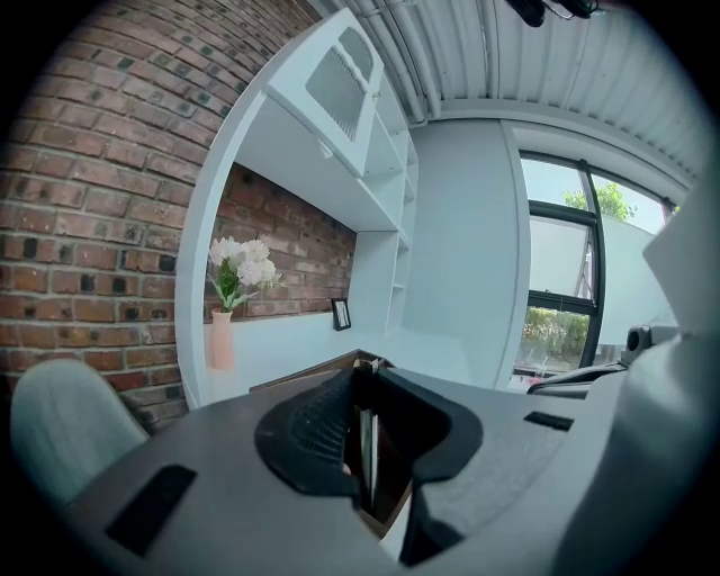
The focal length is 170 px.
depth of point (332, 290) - 88 cm
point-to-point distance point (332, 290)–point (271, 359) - 51 cm
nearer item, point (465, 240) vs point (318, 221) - point (318, 221)
